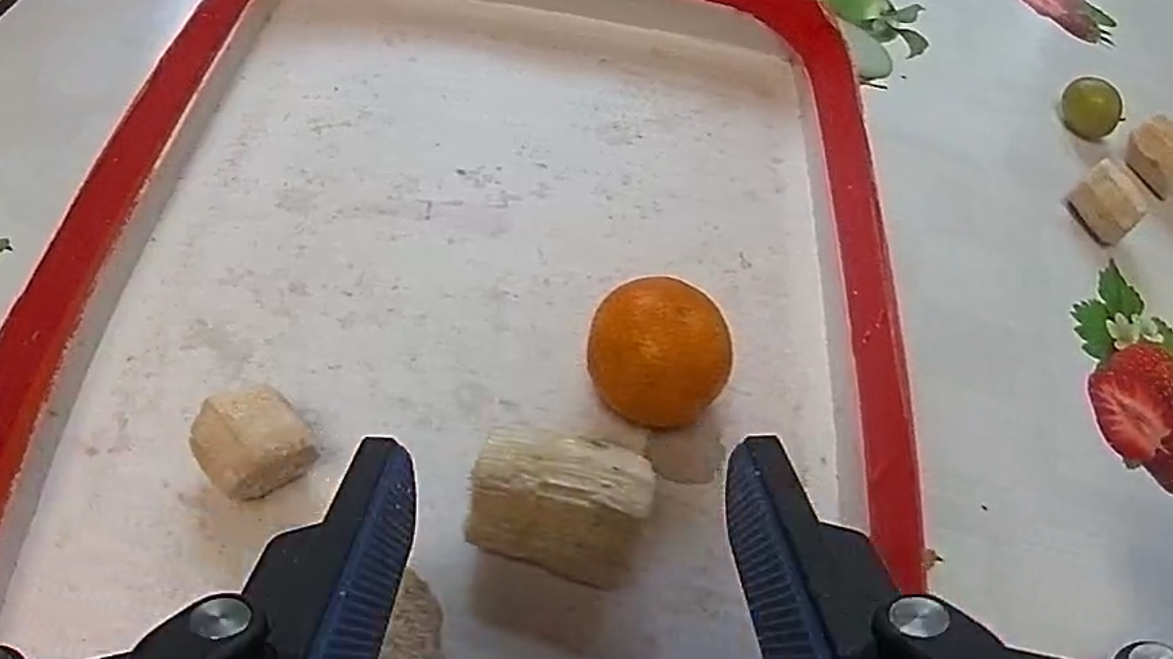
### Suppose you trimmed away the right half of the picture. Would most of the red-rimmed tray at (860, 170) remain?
no

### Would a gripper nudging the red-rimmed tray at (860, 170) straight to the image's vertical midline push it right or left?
left

